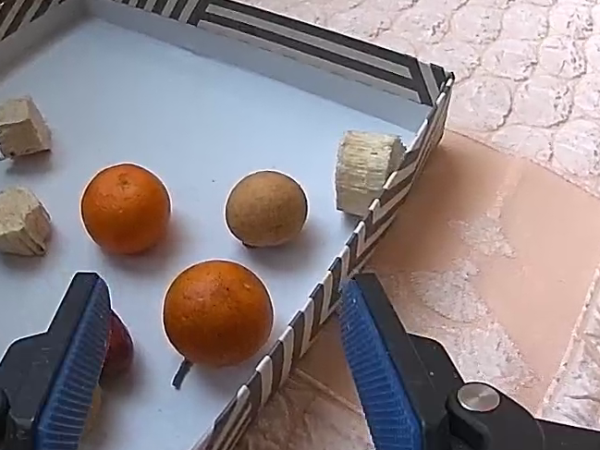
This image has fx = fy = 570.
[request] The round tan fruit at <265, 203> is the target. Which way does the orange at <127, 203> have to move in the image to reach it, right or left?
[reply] Right
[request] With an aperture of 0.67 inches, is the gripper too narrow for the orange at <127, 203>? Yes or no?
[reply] Yes
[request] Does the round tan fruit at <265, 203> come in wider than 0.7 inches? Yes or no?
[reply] Yes
